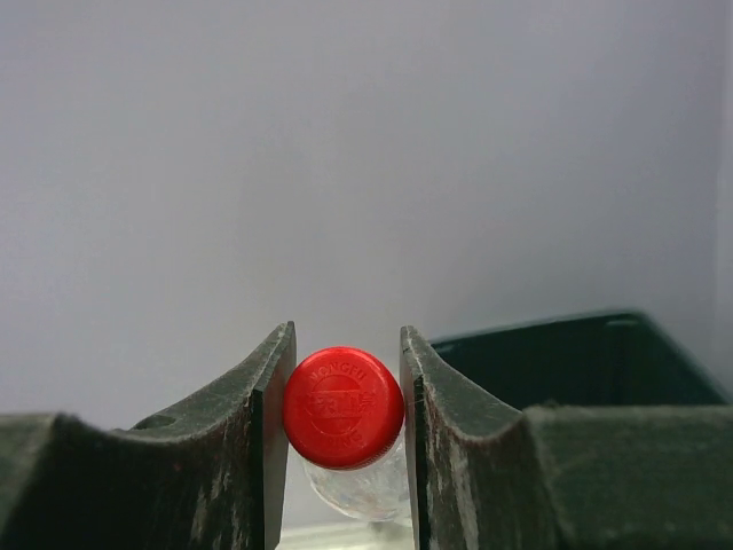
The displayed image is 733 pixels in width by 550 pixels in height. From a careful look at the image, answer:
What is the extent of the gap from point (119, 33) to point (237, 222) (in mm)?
265

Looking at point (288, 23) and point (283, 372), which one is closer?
point (283, 372)

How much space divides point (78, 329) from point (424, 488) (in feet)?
2.488

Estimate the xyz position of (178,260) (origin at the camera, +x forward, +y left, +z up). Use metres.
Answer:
(0.645, 0.277, 0.025)

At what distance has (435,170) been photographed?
587 mm

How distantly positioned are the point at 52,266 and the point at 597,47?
789 mm

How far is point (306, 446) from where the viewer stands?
0.112 metres

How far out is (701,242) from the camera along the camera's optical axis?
23.59 inches

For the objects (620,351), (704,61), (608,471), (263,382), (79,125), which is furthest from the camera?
(620,351)

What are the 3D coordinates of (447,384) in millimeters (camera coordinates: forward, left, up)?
(93, -16, -22)

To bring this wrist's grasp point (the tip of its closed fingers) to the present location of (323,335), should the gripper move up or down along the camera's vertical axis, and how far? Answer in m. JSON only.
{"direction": "down", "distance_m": 0.066}

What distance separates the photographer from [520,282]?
0.636 metres

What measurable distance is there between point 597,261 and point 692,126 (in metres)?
0.198

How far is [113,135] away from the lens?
584 millimetres

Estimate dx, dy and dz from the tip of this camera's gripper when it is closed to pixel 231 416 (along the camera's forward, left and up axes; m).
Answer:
(-0.071, 0.018, -0.005)

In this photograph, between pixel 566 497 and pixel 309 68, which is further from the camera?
pixel 309 68

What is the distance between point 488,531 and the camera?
0.054 meters

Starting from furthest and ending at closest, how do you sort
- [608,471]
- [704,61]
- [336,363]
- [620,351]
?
[620,351], [704,61], [336,363], [608,471]

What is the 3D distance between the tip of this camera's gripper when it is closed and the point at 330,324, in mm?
528

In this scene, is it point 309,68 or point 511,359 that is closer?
point 309,68

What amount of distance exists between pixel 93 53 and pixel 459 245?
526 mm

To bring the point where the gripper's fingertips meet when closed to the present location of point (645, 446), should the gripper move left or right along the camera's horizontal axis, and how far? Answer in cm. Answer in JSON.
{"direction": "right", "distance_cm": 2.6}

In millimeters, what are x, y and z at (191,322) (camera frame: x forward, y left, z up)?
(680, 271, -67)

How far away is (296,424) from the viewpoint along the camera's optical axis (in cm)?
11.4

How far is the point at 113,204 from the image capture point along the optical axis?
0.618m

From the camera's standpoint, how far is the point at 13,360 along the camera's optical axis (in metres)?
0.714

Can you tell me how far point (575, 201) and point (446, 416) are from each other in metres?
0.591
